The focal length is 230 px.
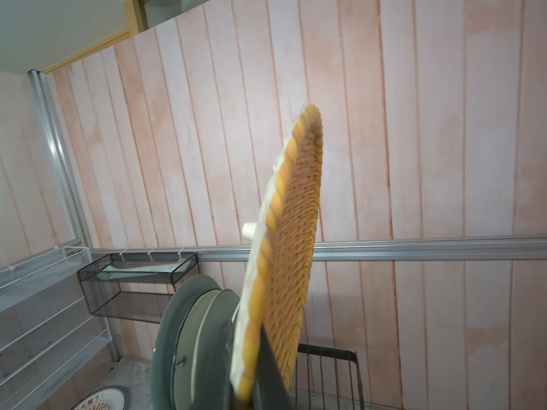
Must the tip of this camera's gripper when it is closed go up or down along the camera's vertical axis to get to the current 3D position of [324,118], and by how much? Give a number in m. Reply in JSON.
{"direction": "up", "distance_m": 0.224}

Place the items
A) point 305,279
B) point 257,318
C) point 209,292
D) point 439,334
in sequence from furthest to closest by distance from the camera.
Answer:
point 439,334 > point 209,292 > point 305,279 > point 257,318

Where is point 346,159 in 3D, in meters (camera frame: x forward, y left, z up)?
(0.520, -0.151, 0.092)

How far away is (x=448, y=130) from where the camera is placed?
46.9cm

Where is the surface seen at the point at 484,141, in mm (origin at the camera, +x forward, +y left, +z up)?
(461, -363, 105)

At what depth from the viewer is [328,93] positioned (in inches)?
19.68

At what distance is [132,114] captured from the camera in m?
0.60

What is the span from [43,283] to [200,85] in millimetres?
626

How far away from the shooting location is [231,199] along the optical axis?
0.60 metres

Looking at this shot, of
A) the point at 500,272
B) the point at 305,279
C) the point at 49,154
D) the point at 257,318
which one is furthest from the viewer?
the point at 49,154

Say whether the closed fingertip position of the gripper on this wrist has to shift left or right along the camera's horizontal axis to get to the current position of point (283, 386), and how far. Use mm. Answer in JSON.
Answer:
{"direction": "right", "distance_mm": 18}

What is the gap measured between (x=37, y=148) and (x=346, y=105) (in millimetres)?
875

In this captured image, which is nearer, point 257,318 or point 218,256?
point 257,318

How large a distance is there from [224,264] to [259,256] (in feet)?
1.98

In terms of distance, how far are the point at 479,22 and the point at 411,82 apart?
112 millimetres

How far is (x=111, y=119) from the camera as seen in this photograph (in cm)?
61.3

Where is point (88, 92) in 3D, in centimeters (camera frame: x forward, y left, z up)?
(60.6, 55.3, 31.8)

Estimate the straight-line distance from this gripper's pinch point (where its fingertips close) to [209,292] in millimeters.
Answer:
319

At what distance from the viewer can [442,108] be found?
0.46 meters

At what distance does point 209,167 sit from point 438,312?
1.971 ft

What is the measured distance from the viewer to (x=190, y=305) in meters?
0.35

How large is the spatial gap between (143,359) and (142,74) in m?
0.88

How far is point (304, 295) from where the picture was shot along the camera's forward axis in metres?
0.17

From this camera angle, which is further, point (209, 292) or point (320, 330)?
point (320, 330)

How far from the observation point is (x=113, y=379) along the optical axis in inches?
27.13

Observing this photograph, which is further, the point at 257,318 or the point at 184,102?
the point at 184,102

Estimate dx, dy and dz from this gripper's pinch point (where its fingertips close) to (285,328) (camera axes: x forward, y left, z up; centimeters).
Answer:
(4.1, -2.1, -1.7)
